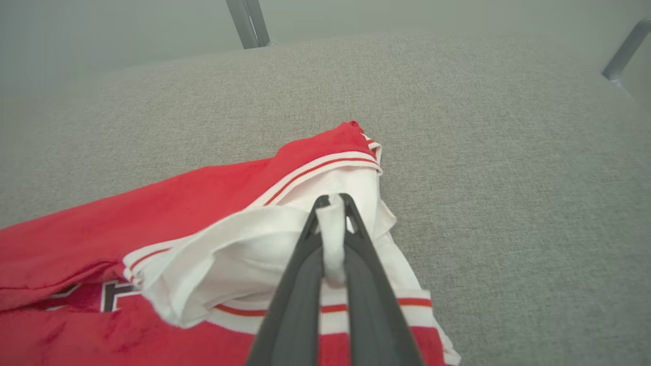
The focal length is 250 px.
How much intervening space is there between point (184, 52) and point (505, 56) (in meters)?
0.718

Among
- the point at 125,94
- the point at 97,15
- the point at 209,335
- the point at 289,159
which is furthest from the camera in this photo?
the point at 97,15

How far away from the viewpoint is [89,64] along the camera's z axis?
2.229 feet

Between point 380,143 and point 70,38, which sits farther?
point 70,38

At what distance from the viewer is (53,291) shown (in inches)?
5.33

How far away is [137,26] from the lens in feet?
1.977

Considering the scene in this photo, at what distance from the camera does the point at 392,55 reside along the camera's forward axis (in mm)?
291

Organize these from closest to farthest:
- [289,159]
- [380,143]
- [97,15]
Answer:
[289,159] < [380,143] < [97,15]

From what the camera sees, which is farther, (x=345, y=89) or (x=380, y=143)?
(x=345, y=89)

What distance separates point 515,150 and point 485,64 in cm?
12.9

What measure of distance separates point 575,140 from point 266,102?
27.0 centimetres

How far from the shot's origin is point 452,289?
137 millimetres

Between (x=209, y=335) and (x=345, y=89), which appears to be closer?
(x=209, y=335)

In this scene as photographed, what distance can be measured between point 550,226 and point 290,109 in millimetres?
219

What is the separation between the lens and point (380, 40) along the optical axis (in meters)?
0.321

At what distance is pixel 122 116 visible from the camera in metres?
0.271

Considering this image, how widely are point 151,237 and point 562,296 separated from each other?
0.778ft

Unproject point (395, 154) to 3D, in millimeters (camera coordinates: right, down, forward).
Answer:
(56, -21, 195)

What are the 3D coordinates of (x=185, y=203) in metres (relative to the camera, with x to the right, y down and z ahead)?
(-0.093, 0.015, 0.166)

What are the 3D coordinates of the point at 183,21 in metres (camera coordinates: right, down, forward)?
(-0.342, -0.390, 0.595)

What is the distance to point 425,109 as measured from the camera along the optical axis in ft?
0.736

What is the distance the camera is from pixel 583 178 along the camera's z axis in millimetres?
170

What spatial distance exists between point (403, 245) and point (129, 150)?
0.834ft
